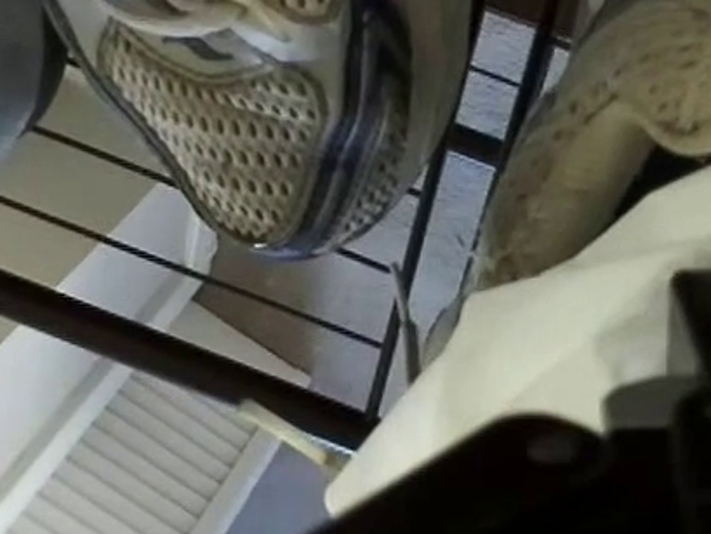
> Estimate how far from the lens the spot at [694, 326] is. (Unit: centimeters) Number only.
14.9
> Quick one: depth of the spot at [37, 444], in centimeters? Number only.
156.9
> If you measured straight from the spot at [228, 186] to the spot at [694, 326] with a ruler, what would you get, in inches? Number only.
6.6
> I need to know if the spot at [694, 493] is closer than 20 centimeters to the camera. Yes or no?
Yes.
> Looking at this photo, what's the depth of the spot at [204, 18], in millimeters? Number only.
260
